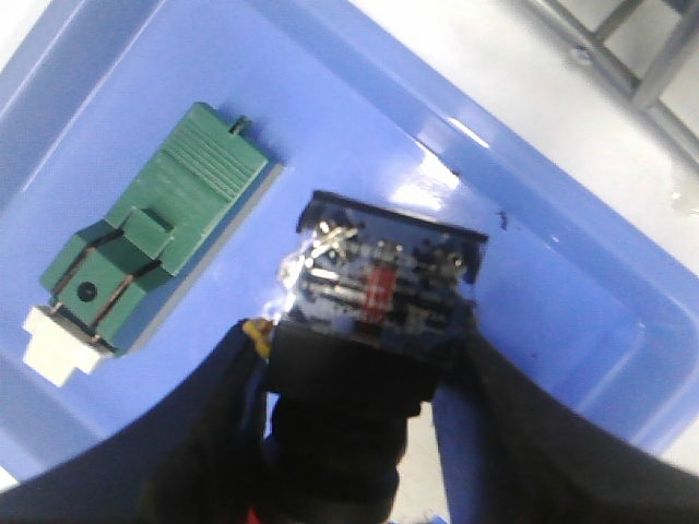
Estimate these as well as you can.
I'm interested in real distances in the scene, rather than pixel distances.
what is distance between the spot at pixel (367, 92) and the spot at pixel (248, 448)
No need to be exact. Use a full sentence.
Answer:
The vector from the spot at pixel (367, 92) to the spot at pixel (248, 448) has a length of 19 centimetres.
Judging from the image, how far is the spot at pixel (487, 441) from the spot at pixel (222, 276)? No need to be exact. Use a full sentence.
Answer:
The distance separating the spot at pixel (487, 441) and the spot at pixel (222, 276) is roughly 21 centimetres.
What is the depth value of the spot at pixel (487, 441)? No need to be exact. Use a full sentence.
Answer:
Measured from the camera, the spot at pixel (487, 441) is 9 centimetres away.
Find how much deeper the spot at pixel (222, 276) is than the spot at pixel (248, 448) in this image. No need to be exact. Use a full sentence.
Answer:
Relative to the spot at pixel (248, 448), the spot at pixel (222, 276) is further back by 17 centimetres.
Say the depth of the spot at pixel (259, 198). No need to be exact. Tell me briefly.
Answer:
The depth of the spot at pixel (259, 198) is 26 centimetres.
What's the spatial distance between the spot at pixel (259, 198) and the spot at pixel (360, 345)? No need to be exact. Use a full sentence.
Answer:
The vector from the spot at pixel (259, 198) to the spot at pixel (360, 345) has a length of 17 centimetres.
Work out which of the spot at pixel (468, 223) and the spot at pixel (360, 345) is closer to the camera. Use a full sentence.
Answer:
In the comparison between the spot at pixel (468, 223) and the spot at pixel (360, 345), the closer to the camera is the spot at pixel (360, 345).
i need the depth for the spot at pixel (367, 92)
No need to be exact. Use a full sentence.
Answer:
The spot at pixel (367, 92) has a depth from the camera of 25 centimetres.
